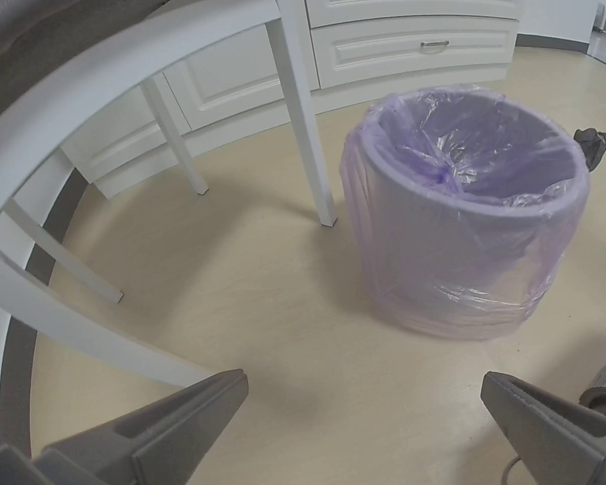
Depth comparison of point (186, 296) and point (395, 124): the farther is point (186, 296).
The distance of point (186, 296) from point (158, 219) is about 285 mm.
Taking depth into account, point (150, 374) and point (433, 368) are 336 mm apart.
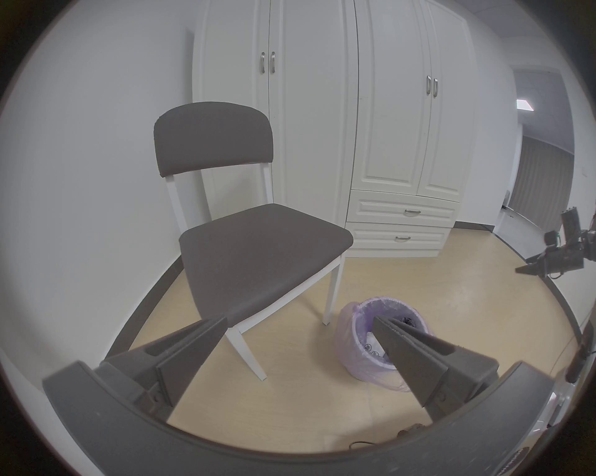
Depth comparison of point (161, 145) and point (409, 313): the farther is point (409, 313).
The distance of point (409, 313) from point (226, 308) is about 505 mm.
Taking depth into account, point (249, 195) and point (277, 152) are 263 mm apart.
